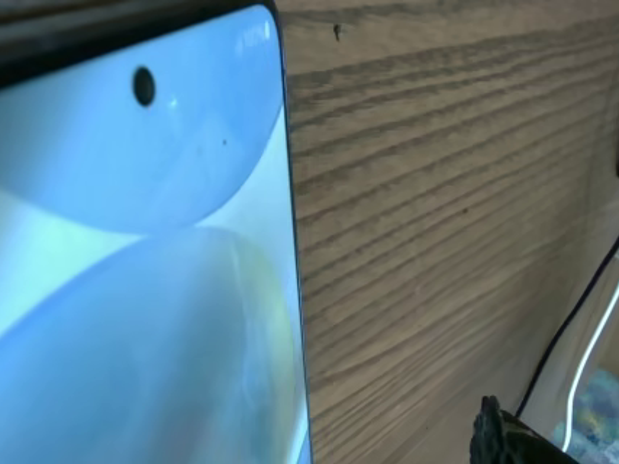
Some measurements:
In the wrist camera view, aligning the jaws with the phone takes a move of 3.5 centimeters left and 2.5 centimeters up.
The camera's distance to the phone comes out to 6.8 centimeters.
